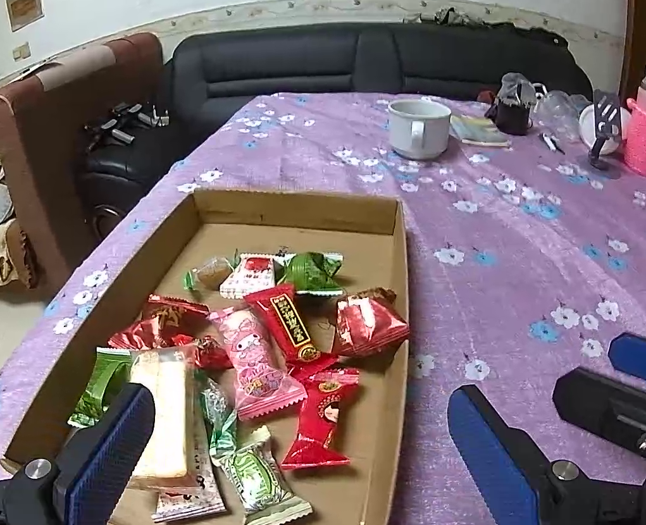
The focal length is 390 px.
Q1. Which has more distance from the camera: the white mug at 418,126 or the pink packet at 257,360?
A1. the white mug

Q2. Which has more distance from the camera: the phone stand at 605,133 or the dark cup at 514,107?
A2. the dark cup

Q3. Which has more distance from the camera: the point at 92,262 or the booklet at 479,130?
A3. the booklet at 479,130

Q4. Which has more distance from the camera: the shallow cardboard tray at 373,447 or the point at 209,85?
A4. the point at 209,85

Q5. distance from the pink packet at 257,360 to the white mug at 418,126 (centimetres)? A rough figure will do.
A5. 35 centimetres

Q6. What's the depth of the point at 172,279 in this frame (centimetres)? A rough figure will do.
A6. 32 centimetres

